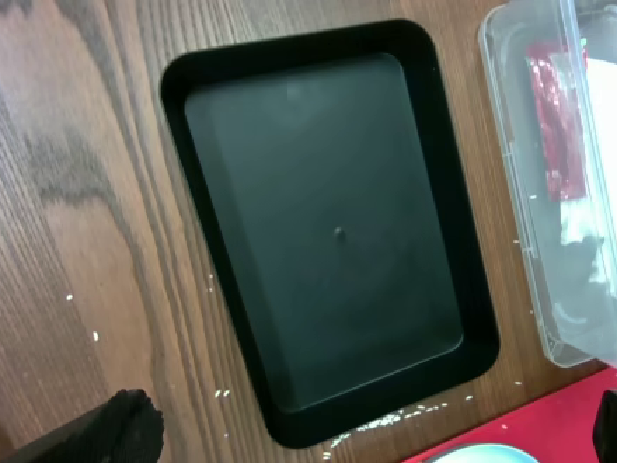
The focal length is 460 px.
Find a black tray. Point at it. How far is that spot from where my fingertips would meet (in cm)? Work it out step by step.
Where the fingertips would meet: at (373, 414), depth ≈ 9.5 cm
Black tray: at (310, 121), depth ≈ 33.9 cm
Ahead = object depth - fingertip depth = 33.9 - 9.5 = 24.4 cm
Right of the fingertips ≈ -4.9 cm
Down from the fingertips ≈ -13.2 cm
Straight-line distance = √(ahead² + right² + down²) = √(24.4² + (-4.9)² + (-13.2)²) = 28.2 cm
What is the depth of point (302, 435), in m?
0.34
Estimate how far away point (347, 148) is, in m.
0.35
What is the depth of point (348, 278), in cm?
35.6
